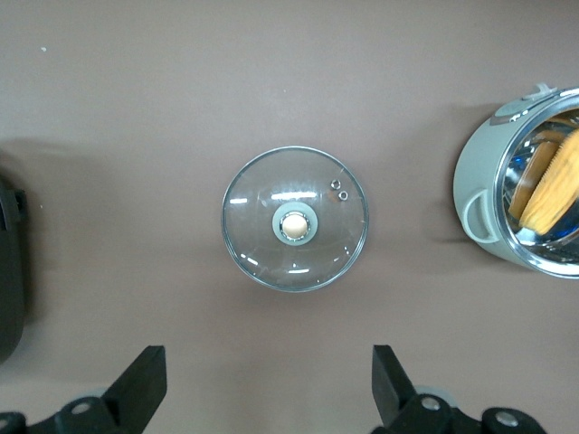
Where is the corn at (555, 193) located with respect to the camera? Answer as x, y, z in cm, with axes x right, y down, z forward.
Answer:
(35.9, -3.7, 47.3)
What is the position of the lid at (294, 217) expressed in the camera frame? Axes: x right, y down, z forward. Answer in cm.
Answer:
(0.3, -0.5, 52.2)
